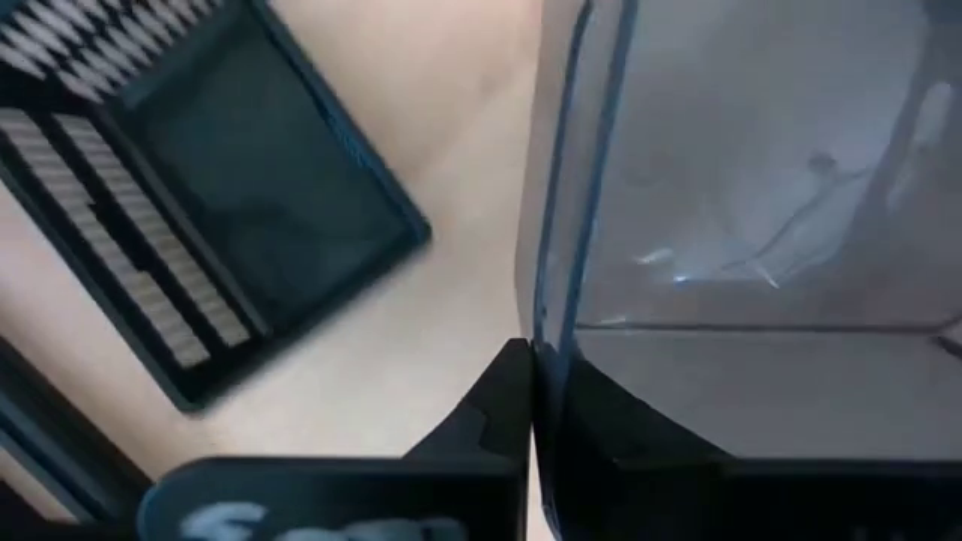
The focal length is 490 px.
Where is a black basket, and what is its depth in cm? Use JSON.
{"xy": [211, 211], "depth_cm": 22.7}
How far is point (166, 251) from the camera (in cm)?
21.0
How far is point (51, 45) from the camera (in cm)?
17.9
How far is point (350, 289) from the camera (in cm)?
22.3
